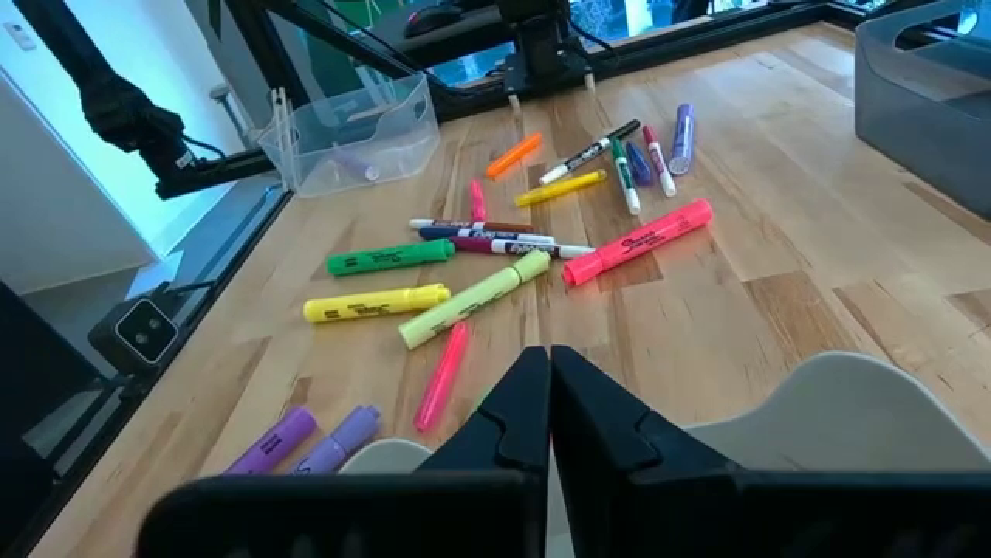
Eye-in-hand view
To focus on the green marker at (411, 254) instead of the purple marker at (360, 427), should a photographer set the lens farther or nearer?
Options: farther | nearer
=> farther
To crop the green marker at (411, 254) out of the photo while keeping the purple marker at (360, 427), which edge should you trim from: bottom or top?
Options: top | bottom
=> top
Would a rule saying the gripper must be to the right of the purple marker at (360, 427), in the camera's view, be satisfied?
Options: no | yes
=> yes
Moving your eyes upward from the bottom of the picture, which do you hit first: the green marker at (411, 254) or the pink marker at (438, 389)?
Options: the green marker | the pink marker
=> the pink marker
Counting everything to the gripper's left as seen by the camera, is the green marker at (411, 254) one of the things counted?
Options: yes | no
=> yes
